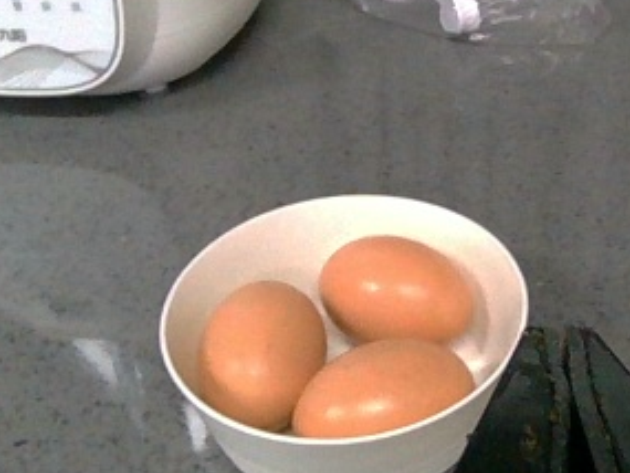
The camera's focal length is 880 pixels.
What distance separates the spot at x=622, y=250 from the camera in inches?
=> 14.6 inches.
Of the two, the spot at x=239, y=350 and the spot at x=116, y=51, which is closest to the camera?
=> The spot at x=239, y=350.
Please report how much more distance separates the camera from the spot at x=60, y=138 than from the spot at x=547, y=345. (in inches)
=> 15.8 inches.
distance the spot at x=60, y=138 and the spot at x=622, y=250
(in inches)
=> 11.9 inches.
